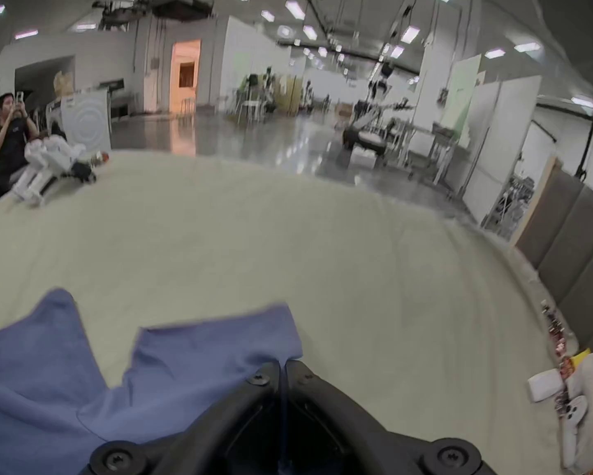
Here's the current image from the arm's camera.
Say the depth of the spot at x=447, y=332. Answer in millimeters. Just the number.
274
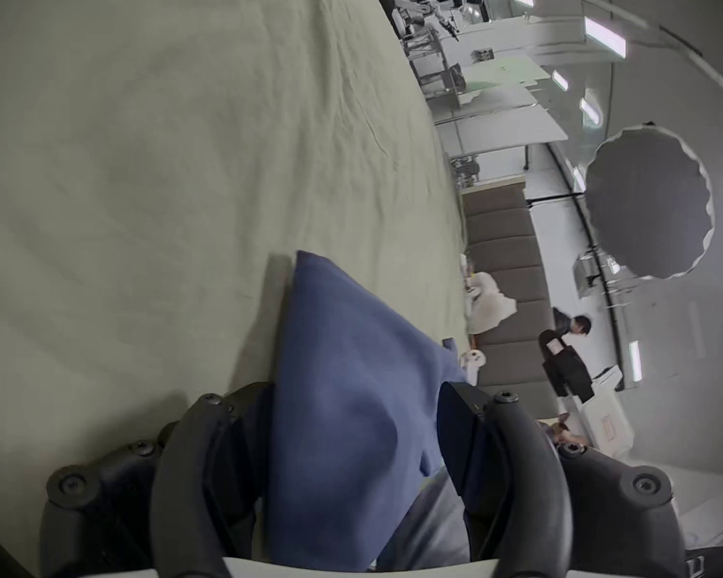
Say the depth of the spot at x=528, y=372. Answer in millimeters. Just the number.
907
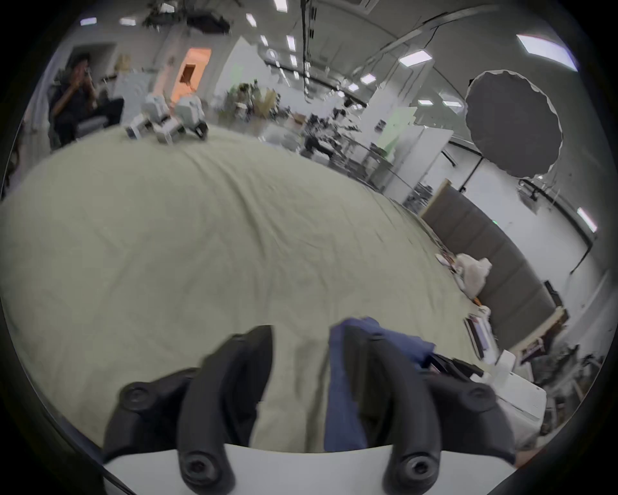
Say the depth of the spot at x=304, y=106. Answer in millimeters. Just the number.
5196
